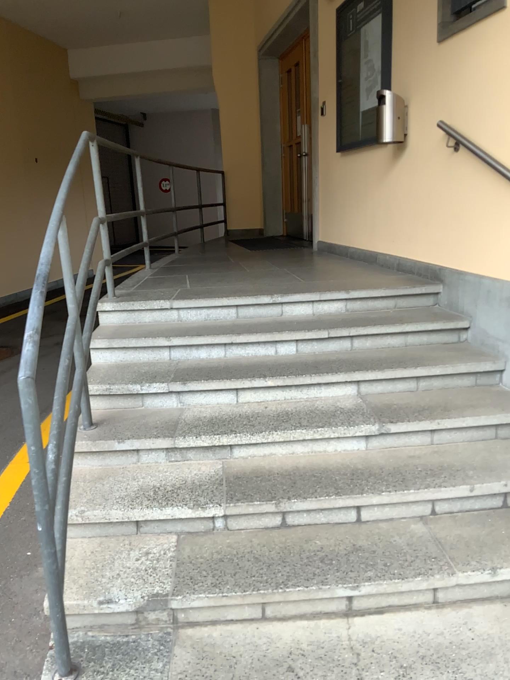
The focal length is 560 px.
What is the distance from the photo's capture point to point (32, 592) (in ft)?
7.33

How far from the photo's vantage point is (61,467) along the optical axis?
1.77 meters

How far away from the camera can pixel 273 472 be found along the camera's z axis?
2359 mm

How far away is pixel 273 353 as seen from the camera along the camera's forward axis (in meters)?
2.95

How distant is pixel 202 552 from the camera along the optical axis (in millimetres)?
2084

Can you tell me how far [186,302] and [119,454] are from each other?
1.11 metres

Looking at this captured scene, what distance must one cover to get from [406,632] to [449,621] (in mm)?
161

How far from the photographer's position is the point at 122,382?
2830mm

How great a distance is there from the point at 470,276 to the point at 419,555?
65.6 inches

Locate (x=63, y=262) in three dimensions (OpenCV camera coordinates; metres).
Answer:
(-0.81, -0.30, 2.39)

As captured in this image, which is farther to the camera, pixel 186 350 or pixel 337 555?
pixel 186 350

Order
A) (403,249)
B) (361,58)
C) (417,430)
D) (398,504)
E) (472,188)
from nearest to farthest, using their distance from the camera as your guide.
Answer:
(398,504)
(417,430)
(472,188)
(403,249)
(361,58)

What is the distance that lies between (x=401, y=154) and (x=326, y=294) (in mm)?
1205

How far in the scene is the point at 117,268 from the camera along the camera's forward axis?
3.71 meters

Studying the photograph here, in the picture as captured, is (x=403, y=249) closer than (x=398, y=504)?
No

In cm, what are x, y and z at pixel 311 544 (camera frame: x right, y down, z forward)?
(21, 80, 210)

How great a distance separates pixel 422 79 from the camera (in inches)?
134

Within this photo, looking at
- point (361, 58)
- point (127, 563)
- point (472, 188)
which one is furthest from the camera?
point (361, 58)

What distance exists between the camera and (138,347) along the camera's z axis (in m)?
3.04

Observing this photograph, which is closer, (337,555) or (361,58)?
(337,555)

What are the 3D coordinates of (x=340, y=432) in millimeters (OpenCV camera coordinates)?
(389, 454, 2533)

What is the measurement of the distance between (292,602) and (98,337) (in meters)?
1.79

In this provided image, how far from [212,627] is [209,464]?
665 mm
